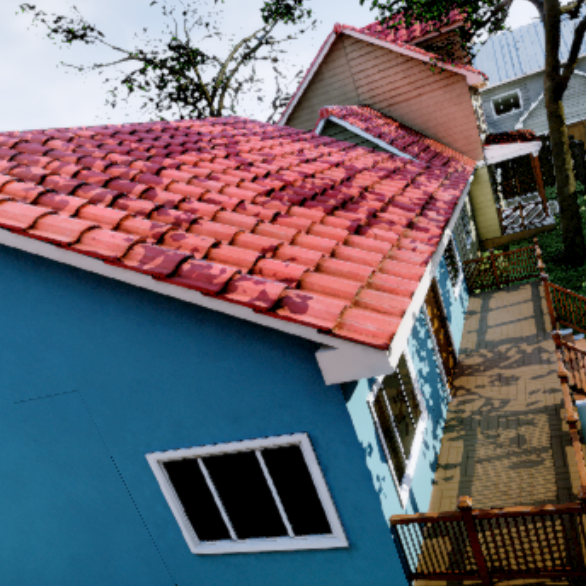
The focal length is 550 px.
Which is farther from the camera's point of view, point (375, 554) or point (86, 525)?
point (86, 525)

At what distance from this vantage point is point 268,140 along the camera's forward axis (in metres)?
12.1

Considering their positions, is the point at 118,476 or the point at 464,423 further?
the point at 464,423

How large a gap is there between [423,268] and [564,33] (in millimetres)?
39095

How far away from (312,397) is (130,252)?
2.13 meters

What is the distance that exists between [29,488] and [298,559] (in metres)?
3.60

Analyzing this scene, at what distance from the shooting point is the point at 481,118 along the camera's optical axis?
23.7 meters

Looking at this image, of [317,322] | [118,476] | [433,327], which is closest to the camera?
[317,322]

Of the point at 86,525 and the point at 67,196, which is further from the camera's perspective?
the point at 86,525

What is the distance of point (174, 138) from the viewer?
10.5 m

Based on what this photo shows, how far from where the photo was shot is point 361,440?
5.19m

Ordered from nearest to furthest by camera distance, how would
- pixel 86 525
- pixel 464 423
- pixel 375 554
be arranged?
1. pixel 375 554
2. pixel 86 525
3. pixel 464 423

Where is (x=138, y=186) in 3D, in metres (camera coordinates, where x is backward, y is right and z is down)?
(-6.91, -1.84, -1.27)

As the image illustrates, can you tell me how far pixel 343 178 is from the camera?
33.1 ft

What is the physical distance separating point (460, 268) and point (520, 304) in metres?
1.87

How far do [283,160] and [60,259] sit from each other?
19.5 feet

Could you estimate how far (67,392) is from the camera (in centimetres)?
625

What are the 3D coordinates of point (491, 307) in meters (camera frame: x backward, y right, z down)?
(-12.81, 4.83, 0.37)

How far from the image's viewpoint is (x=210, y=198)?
7.17m

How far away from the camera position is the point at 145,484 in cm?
632

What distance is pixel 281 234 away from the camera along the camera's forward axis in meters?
6.36

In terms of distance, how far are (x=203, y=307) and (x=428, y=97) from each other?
711 inches

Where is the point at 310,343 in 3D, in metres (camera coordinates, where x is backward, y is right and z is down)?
(-4.96, 0.18, 0.47)
